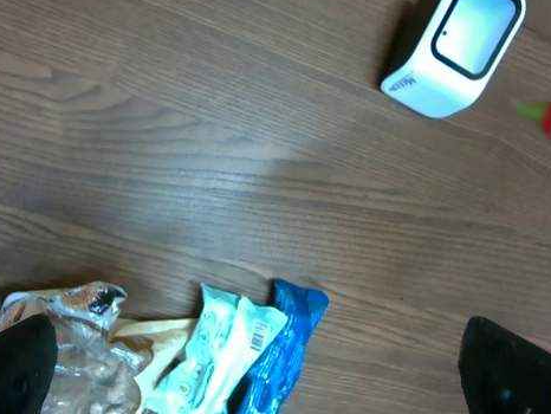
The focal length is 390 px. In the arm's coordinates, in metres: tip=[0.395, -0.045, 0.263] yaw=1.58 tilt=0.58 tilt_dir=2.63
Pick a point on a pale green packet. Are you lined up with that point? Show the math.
Pale green packet: pixel (240, 325)
Where the gripper would land: (159, 248)
Gap right in the picture ≈ 0.064 m
Gap up in the picture ≈ -0.063 m
Picture right, in the arm's axes = (cos(yaw), sin(yaw)) = (cos(1.58), sin(1.58)) = (-0.009, 1.000)
Picture up, in the arm's axes = (-sin(yaw), cos(yaw)) = (-1.000, -0.009)
Move = gap right * picture right + gap up * picture up = 0.064 * (-0.009, 1.000) + (-0.063) * (-1.000, -0.009) = (0.062, 0.065) m
Target = tip + move = (0.395, -0.045) + (0.062, 0.065) = (0.457, 0.020) m
Distance to move = sqrt(0.062^2 + 0.065^2) = 0.090 m
Lined up (within 0.02 m)? 0.090 >= 0.02, so no
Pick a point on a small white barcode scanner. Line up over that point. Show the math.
Small white barcode scanner: pixel (462, 21)
Where the gripper would land: (159, 248)
Gap right in the picture ≈ 0.270 m
Gap up in the picture ≈ 0.220 m
Picture right, in the arm's axes = (cos(yaw), sin(yaw)) = (cos(1.58), sin(1.58)) = (-0.009, 1.000)
Picture up, in the arm's axes = (-sin(yaw), cos(yaw)) = (-1.000, -0.009)
Move = gap right * picture right + gap up * picture up = 0.270 * (-0.009, 1.000) + 0.220 * (-1.000, -0.009) = (-0.222, 0.268) m
Target = tip + move = (0.395, -0.045) + (-0.222, 0.268) = (0.173, 0.223) m
Distance to move = sqrt((-0.222)^2 + 0.268^2) = 0.348 m
Already lined up (within 0.02 m)? 0.348 >= 0.02, so no
